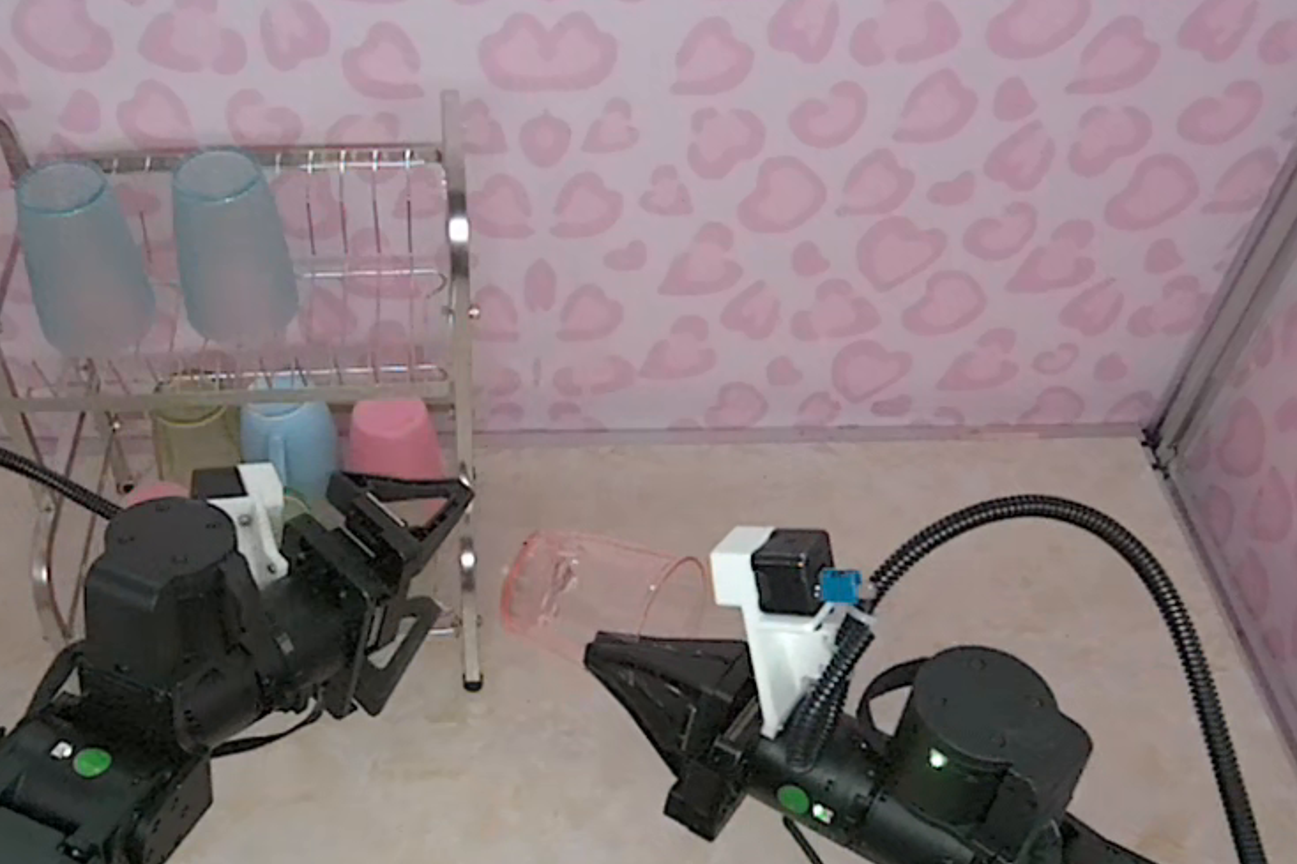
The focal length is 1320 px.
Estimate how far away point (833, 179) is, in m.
1.066
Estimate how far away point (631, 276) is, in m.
1.129
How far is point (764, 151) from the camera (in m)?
1.045
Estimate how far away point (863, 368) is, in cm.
120.9
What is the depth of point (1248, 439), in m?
1.169
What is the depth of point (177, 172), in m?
0.852
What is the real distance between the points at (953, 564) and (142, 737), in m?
0.364
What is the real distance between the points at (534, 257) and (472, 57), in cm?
18.1
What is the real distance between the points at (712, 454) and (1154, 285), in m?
0.400
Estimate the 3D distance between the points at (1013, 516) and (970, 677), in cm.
7.7
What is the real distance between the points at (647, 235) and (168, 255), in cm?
41.8
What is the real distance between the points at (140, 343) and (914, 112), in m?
0.612
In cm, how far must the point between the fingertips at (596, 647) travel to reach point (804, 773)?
12.6
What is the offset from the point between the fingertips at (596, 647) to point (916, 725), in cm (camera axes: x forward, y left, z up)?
-13.8, -11.8, -2.2
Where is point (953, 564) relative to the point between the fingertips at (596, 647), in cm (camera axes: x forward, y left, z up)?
-10.8, -14.4, 4.3
